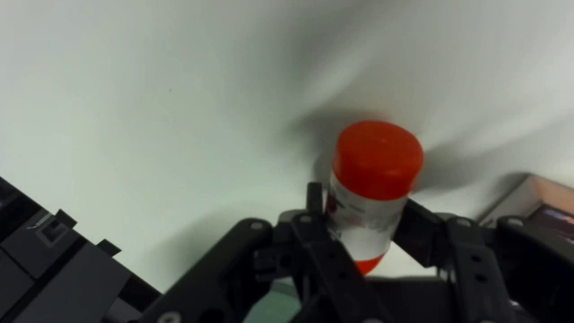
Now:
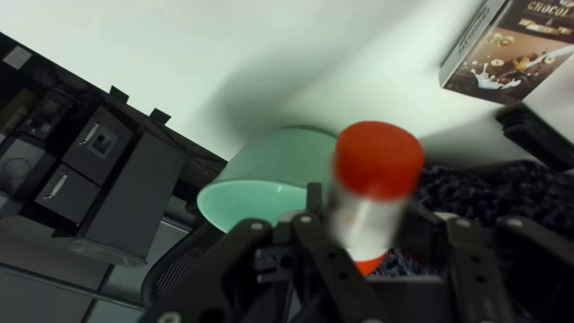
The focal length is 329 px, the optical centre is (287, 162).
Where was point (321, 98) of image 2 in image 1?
hidden
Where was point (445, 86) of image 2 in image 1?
hidden
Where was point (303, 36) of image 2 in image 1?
[284, 202]
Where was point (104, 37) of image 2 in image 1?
[60, 164]
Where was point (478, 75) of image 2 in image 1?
hidden
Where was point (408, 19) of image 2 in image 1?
hidden
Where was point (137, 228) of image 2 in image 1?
out of view
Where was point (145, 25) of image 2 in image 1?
[109, 162]
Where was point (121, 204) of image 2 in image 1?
[53, 304]
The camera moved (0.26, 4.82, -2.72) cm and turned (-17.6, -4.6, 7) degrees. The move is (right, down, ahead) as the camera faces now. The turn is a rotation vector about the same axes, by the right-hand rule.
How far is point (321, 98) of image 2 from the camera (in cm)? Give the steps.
Same point in image 1: hidden, so can't triangulate
Estimated depth ≈ 27.2 cm
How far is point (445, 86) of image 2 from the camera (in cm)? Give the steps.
Same point in image 1: hidden, so can't triangulate
Estimated depth ≈ 21.0 cm
